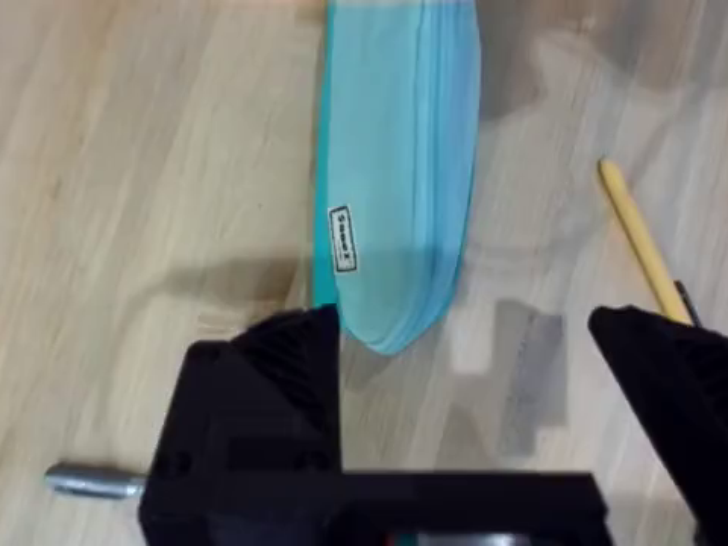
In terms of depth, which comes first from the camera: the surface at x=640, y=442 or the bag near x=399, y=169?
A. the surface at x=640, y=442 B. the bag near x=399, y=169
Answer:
B
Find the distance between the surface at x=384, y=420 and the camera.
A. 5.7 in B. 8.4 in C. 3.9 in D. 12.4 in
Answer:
D
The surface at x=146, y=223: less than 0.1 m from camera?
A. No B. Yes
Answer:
A
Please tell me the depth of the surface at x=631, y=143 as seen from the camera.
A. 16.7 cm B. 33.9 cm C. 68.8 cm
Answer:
B
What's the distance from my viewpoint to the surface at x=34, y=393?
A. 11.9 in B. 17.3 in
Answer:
A
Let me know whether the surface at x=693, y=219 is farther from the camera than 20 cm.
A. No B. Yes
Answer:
B
